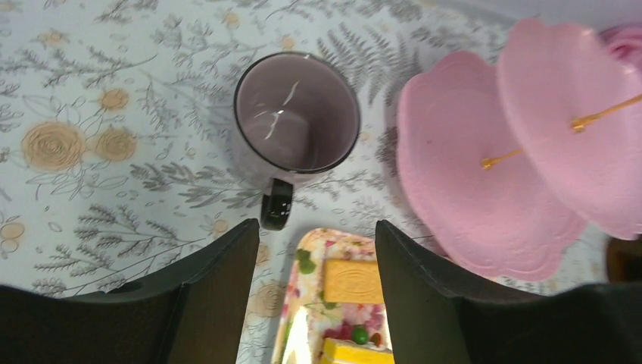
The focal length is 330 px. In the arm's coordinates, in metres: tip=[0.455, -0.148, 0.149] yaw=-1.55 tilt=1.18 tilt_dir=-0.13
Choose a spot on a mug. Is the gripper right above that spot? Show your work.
Mug: pixel (297, 114)
Where the gripper would land: (265, 250)
Offset right in the picture ≈ 0.021 m
Offset up in the picture ≈ 0.123 m
Picture right, in the arm's axes = (cos(yaw), sin(yaw)) = (cos(-1.55), sin(-1.55)) = (0.021, -1.000)
Picture up, in the arm's axes = (-sin(yaw), cos(yaw)) = (1.000, 0.021)
Move = offset right × picture right + offset up × picture up = 0.021 × (0.021, -1.000) + 0.123 × (1.000, 0.021) = (0.123, -0.018) m
Target = tip + move = (0.455, -0.148) + (0.123, -0.018) = (0.578, -0.166) m
Length of the move = √(0.123² + (-0.018)²) = 0.124 m
Lined up (within 0.02 m)? 0.124 ≥ 0.02, so no
